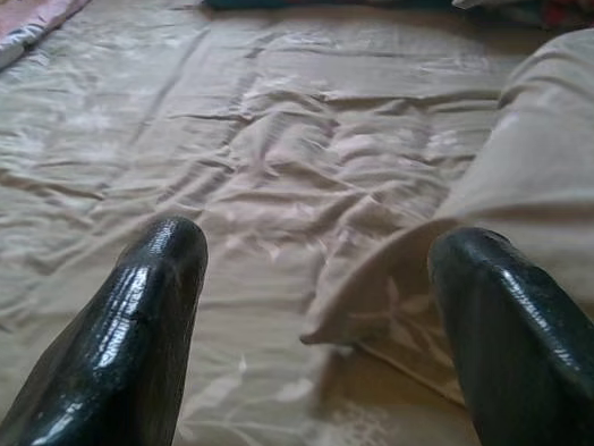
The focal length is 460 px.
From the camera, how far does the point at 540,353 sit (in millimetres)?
64

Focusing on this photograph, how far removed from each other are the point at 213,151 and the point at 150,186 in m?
0.110

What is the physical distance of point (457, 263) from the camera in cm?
9.3

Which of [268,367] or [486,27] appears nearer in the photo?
[268,367]

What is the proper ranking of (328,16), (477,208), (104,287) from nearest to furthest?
(104,287) < (477,208) < (328,16)

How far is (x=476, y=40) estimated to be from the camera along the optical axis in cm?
91.2

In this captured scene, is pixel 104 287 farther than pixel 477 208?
No

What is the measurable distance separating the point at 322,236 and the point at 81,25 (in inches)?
34.40

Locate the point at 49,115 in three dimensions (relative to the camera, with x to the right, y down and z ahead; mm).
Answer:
(-411, -179, 751)

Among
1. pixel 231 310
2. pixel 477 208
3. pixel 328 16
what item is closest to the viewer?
pixel 477 208

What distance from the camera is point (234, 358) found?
1.311 feet

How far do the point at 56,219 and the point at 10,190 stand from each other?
10.3 cm

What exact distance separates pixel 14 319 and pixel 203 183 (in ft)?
0.871

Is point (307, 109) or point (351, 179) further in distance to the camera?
point (307, 109)

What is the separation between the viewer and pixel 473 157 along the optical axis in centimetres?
64.1

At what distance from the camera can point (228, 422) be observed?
356mm

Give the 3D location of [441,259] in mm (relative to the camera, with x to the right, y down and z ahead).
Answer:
(31, 8, 101)

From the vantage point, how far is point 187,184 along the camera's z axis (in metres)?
0.599

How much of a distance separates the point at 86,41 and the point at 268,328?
841mm

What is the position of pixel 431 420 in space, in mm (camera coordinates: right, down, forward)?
(102, 151, 353)

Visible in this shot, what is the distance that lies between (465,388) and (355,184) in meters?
0.512

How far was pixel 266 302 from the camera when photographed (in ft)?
1.471

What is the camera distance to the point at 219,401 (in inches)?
14.53
